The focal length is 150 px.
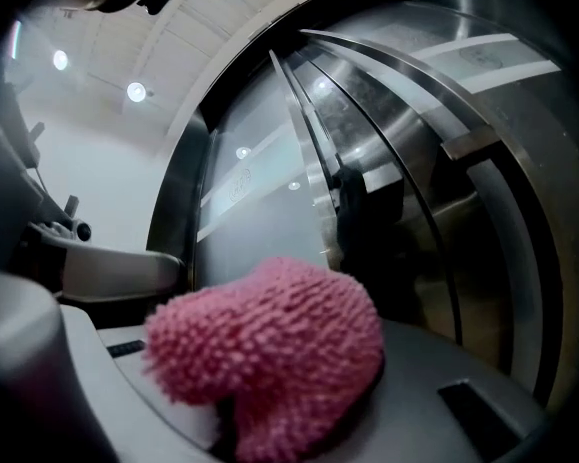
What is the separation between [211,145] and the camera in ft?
3.014

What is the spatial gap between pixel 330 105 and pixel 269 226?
0.356 metres

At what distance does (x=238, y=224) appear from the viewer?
18.62 inches

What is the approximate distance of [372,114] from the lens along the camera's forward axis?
0.768ft

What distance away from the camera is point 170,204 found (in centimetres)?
70.0

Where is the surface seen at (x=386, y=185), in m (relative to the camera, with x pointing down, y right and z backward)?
(-0.047, 0.100, -0.134)

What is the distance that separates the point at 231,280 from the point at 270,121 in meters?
0.588

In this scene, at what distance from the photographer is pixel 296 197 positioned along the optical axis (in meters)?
0.337

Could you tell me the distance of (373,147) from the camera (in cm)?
22.7

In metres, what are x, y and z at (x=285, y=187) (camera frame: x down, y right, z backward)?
(-0.111, -0.010, -0.369)

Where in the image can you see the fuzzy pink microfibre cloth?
[271,360]

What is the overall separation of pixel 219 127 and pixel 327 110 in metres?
1.010

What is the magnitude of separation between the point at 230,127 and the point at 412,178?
0.987 m

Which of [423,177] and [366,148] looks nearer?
[423,177]

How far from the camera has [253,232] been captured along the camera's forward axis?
1.367ft

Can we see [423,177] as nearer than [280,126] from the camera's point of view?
Yes

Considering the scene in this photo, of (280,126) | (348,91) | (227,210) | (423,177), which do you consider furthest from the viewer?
(227,210)

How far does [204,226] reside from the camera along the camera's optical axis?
2.150 feet
